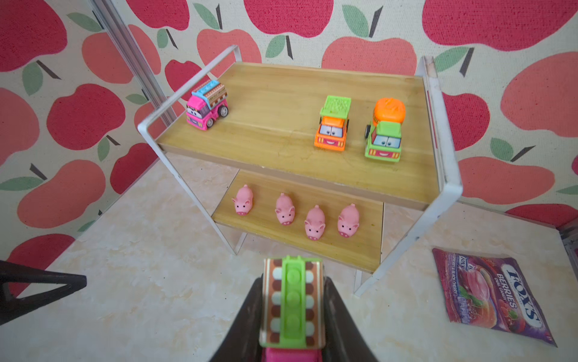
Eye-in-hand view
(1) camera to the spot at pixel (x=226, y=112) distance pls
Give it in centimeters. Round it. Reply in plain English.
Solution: In this image, the depth of the spot at pixel (x=226, y=112) is roughly 25 cm.
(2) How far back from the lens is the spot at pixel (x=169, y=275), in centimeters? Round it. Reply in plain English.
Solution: The depth of the spot at pixel (x=169, y=275) is 47 cm.
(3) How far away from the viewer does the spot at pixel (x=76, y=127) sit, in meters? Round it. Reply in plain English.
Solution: The distance from the camera to the spot at pixel (x=76, y=127) is 0.54 m.
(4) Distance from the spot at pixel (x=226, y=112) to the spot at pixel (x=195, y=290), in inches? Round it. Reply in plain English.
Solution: The distance of the spot at pixel (x=195, y=290) from the spot at pixel (x=226, y=112) is about 15 in.
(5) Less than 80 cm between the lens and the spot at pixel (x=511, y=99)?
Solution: yes
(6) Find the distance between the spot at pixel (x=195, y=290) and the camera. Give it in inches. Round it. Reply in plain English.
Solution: From the viewpoint of this photo, the spot at pixel (x=195, y=290) is 17 in away.
